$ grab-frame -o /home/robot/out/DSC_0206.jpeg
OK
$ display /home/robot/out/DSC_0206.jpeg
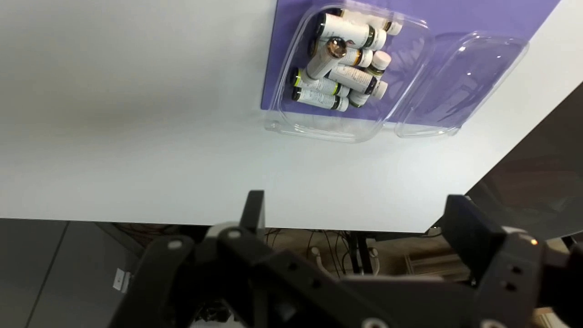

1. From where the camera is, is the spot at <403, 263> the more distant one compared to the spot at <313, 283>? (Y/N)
Y
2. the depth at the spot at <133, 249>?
236cm or so.
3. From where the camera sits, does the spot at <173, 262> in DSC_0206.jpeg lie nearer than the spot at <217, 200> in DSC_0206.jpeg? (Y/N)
Y
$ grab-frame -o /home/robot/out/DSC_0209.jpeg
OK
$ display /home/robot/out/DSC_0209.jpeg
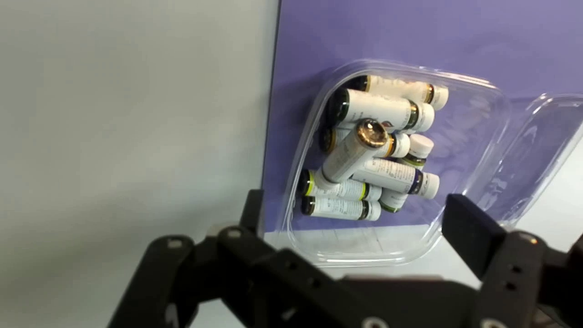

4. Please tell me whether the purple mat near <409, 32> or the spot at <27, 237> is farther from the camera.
I think the spot at <27, 237>.
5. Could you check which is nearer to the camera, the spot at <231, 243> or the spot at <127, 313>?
The spot at <127, 313>, it seems.
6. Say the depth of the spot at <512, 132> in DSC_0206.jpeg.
I'd say 57cm.
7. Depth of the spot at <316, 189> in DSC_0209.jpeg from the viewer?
The camera is 29cm from the spot at <316, 189> in DSC_0209.jpeg.
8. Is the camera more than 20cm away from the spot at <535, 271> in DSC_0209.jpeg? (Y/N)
N
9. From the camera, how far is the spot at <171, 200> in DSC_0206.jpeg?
About 66cm from the camera.
